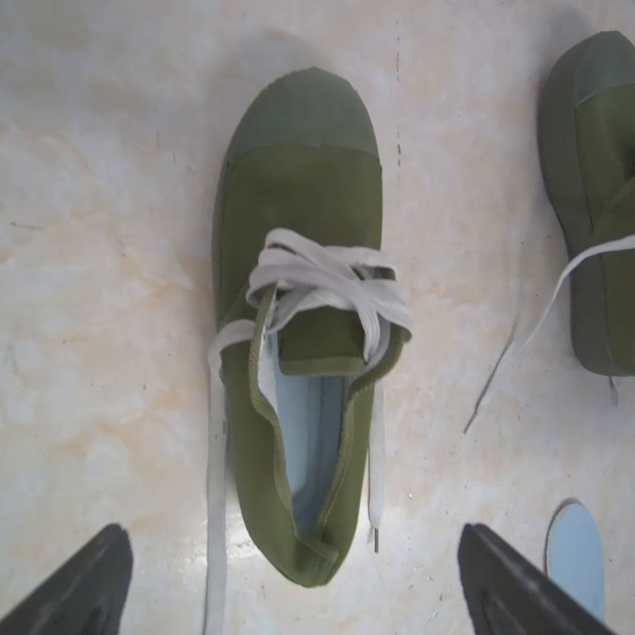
[request] How should I move — left/right, up/down — so the gripper aims at the olive green shoe seen at (628, 203)?
(A) right by 9.7 inches, up by 2.1 inches (B) right by 9.7 inches, down by 2.1 inches (C) left by 9.7 inches, down by 2.1 inches (D) left by 9.7 inches, up by 2.1 inches
[reply] A
[request] In the direction the fingers point, how far is the olive green shoe seen at (628, 203) ahead of the jaws?
(A) 4.0 inches (B) 16.3 inches (C) 8.1 inches (D) 2.0 inches
[reply] C
